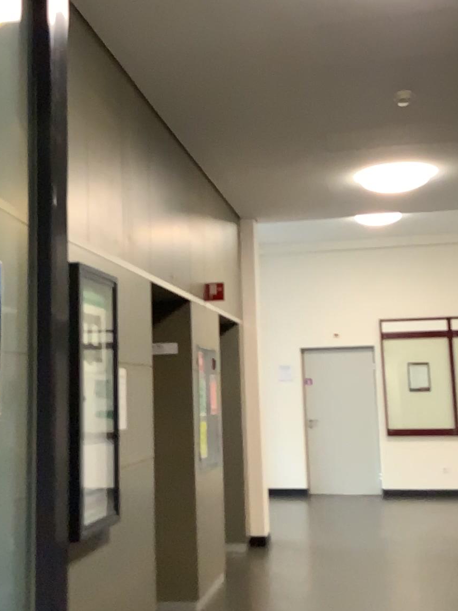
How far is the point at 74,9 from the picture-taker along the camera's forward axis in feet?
11.7

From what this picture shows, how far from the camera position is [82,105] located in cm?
379

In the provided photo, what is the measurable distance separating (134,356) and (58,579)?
2.73 m

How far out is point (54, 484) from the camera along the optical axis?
175 cm

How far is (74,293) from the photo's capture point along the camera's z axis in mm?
3268

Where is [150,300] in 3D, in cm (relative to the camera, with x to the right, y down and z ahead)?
(-45, -3, 484)

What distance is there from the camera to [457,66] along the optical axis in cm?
438

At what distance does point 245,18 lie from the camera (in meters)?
3.73

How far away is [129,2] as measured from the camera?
356 cm

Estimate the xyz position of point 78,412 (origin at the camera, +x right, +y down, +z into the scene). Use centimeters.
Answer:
(-56, 39, 311)

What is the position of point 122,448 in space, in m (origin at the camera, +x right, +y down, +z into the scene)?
(-0.53, 0.71, 4.19)

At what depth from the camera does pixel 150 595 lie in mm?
4607

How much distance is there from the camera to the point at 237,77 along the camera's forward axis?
447 centimetres
